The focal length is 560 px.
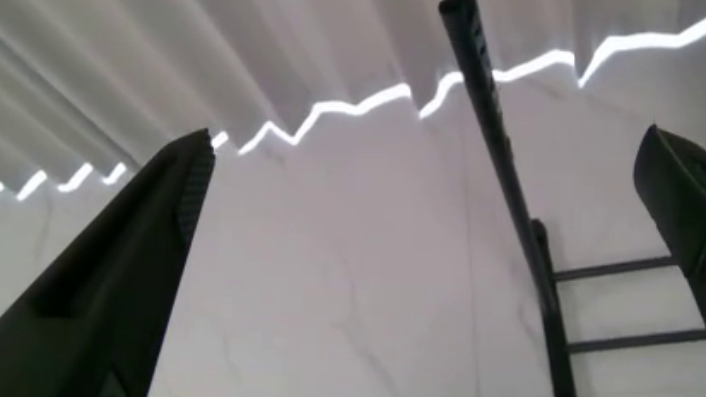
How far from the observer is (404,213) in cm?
129.9

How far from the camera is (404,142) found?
55.42 inches

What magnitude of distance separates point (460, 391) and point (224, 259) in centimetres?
67.5

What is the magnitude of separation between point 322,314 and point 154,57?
74.8 centimetres

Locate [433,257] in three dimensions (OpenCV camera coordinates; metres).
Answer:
(0.176, 0.127, 1.209)

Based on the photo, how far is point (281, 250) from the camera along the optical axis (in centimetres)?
137.4

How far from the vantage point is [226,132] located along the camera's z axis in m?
1.580

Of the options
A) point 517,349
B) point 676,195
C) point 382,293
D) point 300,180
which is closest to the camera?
point 676,195

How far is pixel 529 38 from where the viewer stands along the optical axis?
1.321 meters

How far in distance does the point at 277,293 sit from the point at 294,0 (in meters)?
0.674

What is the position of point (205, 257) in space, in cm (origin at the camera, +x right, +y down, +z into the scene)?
(-37.0, 14.8, 144.4)

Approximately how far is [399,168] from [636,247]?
1.840 ft

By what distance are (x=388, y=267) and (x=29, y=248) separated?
1.146 meters

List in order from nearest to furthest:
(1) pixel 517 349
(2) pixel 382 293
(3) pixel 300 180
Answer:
(1) pixel 517 349 < (2) pixel 382 293 < (3) pixel 300 180

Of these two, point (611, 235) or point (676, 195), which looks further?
point (611, 235)

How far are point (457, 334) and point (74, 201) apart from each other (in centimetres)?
127.8

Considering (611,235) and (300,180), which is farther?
(300,180)

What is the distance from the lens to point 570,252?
3.634 feet

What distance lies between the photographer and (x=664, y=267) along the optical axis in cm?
101.5

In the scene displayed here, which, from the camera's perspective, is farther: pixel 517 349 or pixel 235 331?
pixel 235 331

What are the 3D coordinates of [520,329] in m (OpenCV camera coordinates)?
(0.320, 0.248, 1.059)

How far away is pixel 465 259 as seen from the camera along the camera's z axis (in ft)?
3.866

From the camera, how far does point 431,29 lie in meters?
1.315
